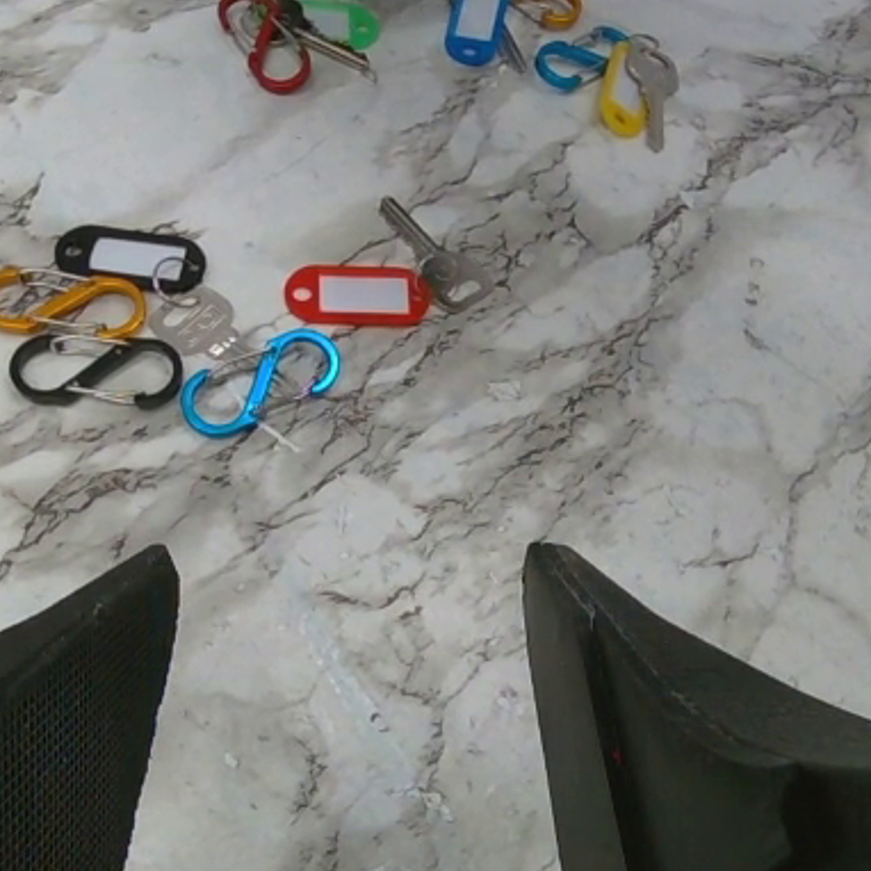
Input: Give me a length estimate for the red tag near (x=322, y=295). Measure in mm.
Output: Probably 48 mm.
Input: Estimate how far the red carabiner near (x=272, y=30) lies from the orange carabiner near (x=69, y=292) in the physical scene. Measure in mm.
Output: About 143 mm apart.
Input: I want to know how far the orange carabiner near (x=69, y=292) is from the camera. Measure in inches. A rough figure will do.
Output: Roughly 11 in from the viewpoint.
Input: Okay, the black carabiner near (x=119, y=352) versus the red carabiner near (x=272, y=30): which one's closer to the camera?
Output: The nearer one is the black carabiner.
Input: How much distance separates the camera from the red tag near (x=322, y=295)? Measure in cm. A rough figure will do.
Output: It's roughly 30 cm from the lens.
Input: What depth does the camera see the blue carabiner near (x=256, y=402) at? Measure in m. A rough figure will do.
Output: It's 0.27 m away.
